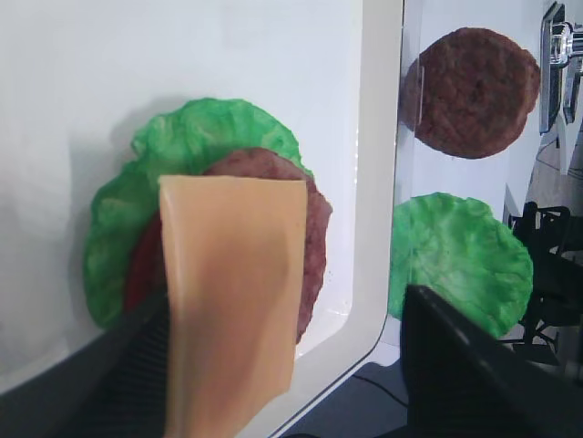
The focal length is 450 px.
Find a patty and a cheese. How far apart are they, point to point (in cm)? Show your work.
Patty: at (470, 88), depth ≈ 30.5 cm
Cheese: at (233, 232), depth ≈ 13.0 cm
Offset in the image plane ≈ 16.1 cm
Depth offset = 30.5 - 13.0 = 17.5 cm
Total distance = sqrt(offset in the image plane^2 + depth offset^2) = sqrt(16.1^2 + 17.5^2) = 23.8 cm
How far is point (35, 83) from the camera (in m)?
0.14
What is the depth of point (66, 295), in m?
0.16
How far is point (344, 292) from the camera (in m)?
0.31
